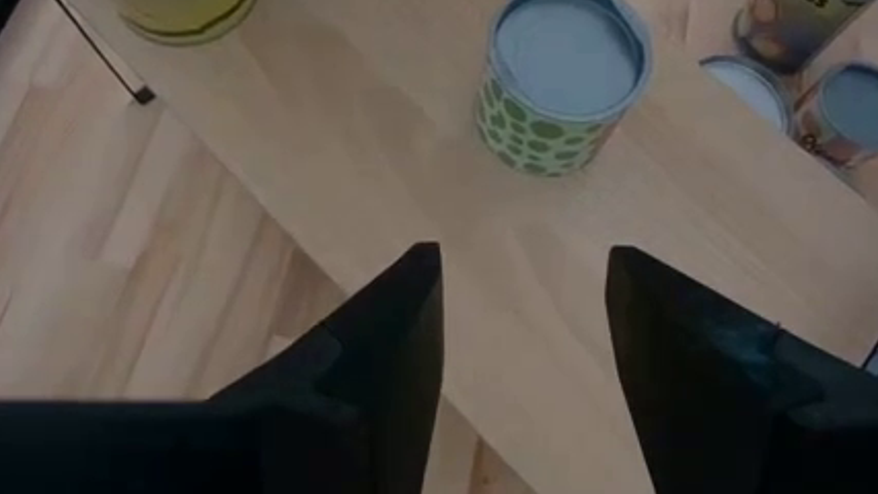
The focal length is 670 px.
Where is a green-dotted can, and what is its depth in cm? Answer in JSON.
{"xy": [560, 77], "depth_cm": 25.5}
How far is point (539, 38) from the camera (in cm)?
26.0
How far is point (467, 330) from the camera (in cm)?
26.9
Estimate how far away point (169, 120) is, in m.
0.445
